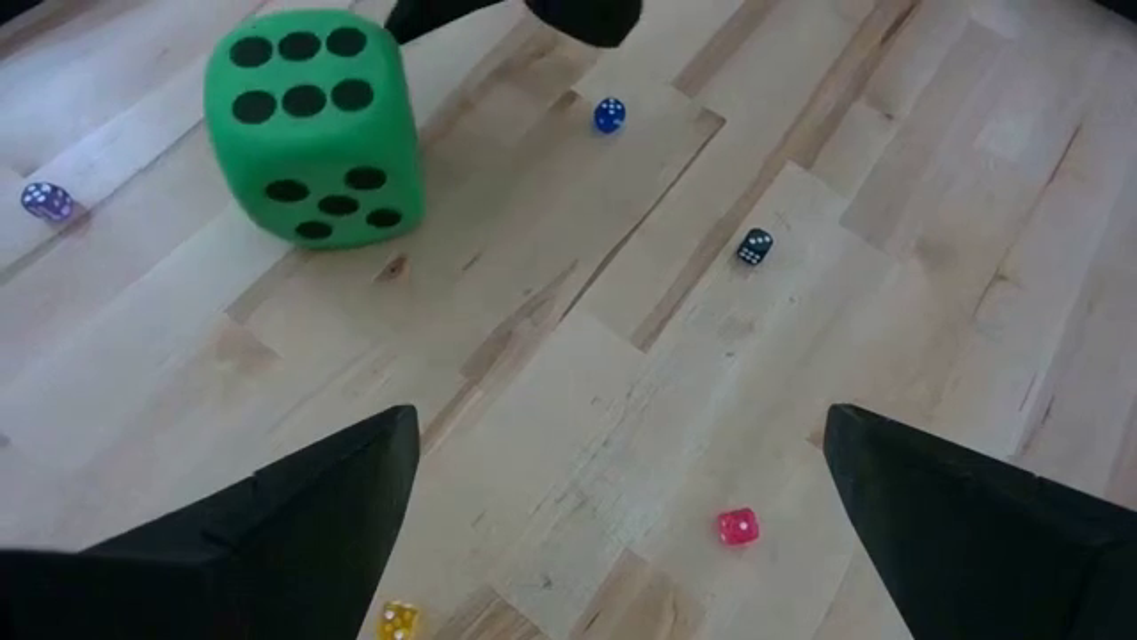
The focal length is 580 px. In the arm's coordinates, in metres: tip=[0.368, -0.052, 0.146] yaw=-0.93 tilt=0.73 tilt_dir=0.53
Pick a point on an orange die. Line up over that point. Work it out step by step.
Orange die: at (400, 614)
Going straight down, the gripper lands at: (561, 499)
Error right in the picture ≈ -0.066 m
Error up in the picture ≈ -0.047 m
Picture right, in the arm's axes = (cos(yaw), sin(yaw)) = (cos(-0.93), sin(-0.93)) = (0.598, -0.802)
Picture up, in the arm's axes = (-sin(yaw), cos(yaw)) = (0.802, 0.598)
Move = error right × picture right + error up × picture up = -0.066 × (0.598, -0.802) + (-0.047) × (0.802, 0.598) = (-0.077, 0.025) m
Goal = tip + move = (0.368, -0.052) + (-0.077, 0.025) = (0.291, -0.027) m
Length of the move = √((-0.077)² + 0.025²) = 0.081 m
Lined up before the move (within 0.02 m)? 0.081 ≥ 0.02, so no
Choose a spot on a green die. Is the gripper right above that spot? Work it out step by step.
Green die: at (310, 118)
Going straight down, the gripper lands at: (561, 499)
Error right in the picture ≈ -0.104 m
Error up in the picture ≈ 0.131 m
Picture right, in the arm's axes = (cos(yaw), sin(yaw)) = (cos(-0.93), sin(-0.93)) = (0.598, -0.802)
Picture up, in the arm's axes = (-sin(yaw), cos(yaw)) = (0.802, 0.598)
Move = error right × picture right + error up × picture up = -0.104 × (0.598, -0.802) + 0.131 × (0.802, 0.598) = (0.043, 0.162) m
Goal = tip + move = (0.368, -0.052) + (0.043, 0.162) = (0.411, 0.110) m
Length of the move = √(0.043² + 0.162²) = 0.168 m
Lined up (within 0.02 m)? 0.168 ≥ 0.02, so no
